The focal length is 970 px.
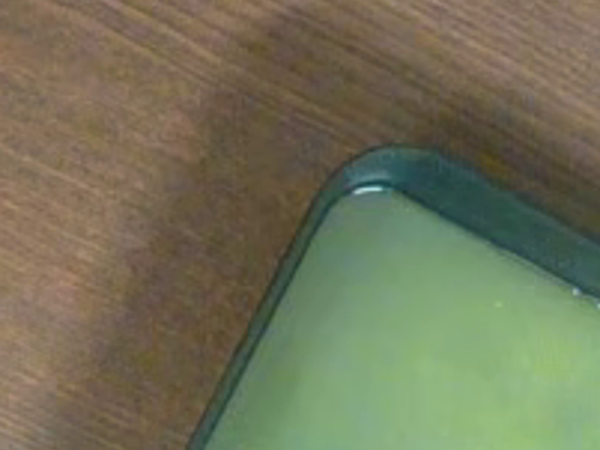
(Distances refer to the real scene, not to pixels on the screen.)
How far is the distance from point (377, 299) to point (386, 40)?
3.20 inches

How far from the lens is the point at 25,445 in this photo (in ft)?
0.958

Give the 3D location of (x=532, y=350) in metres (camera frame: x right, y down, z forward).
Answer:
(0.073, 0.040, 0.308)

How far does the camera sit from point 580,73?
320 millimetres

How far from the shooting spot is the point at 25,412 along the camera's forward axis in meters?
0.293

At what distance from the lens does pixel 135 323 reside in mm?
299

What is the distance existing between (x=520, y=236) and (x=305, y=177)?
0.068 metres

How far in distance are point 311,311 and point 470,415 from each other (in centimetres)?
6.0

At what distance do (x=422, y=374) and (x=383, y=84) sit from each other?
0.300 ft

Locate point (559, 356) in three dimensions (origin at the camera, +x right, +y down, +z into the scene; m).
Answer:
(0.082, 0.042, 0.309)

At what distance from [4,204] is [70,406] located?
66 mm

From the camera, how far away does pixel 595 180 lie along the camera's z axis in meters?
0.319

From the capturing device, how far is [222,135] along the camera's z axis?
306 mm

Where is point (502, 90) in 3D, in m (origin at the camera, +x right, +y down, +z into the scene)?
(0.063, -0.041, 0.317)

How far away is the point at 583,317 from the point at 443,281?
1.84 inches

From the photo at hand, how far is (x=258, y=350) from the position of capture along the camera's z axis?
297 mm

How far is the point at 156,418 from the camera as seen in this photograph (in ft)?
0.975

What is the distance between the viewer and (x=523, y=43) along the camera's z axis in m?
0.319
